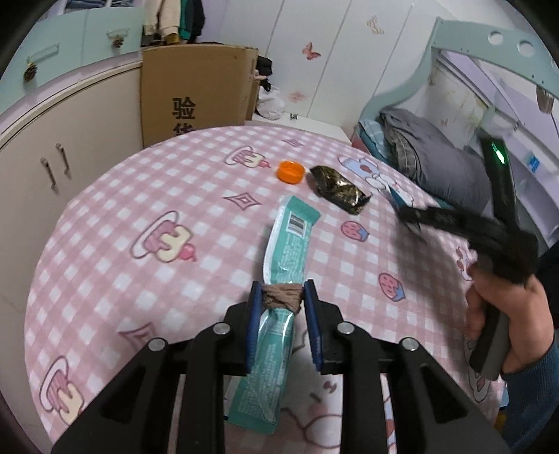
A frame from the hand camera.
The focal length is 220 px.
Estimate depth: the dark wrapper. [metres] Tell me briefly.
0.222 meters from the camera.
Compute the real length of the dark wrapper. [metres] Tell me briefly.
Probably 0.073 meters.
